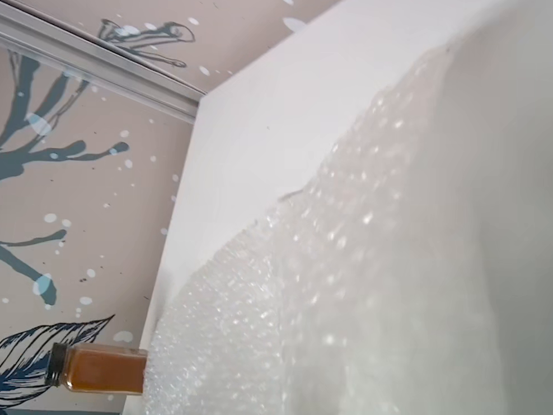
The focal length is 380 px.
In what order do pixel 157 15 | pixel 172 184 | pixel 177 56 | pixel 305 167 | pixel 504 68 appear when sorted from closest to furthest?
pixel 504 68 < pixel 305 167 < pixel 157 15 < pixel 177 56 < pixel 172 184

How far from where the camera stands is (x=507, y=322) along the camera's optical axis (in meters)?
0.11

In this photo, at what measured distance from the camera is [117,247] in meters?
0.55

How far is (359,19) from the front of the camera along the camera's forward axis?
0.753ft

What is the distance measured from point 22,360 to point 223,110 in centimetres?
42.8

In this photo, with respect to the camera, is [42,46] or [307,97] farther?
[42,46]

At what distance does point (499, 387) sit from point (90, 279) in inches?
21.51

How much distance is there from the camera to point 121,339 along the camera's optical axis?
1.809 feet

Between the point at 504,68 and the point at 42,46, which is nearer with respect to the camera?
the point at 504,68

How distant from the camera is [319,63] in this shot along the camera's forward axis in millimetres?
258

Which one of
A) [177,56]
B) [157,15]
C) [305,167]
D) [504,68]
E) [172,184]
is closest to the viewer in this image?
[504,68]

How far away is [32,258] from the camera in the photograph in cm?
50.1

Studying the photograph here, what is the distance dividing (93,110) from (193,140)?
0.15m

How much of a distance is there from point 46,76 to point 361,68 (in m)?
0.47

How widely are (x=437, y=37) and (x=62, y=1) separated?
0.43 meters

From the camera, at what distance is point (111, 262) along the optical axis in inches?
21.44

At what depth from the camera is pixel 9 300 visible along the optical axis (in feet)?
1.61

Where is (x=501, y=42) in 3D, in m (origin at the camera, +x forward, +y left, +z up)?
(0.142, -0.078, 0.053)

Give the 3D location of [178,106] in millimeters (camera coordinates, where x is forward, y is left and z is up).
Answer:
(566, 145, 135)

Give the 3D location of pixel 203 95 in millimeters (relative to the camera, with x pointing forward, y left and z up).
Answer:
(558, 106, 147)

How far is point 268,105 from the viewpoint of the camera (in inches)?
12.31

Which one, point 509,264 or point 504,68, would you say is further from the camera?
point 504,68

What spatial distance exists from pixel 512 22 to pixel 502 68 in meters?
0.02
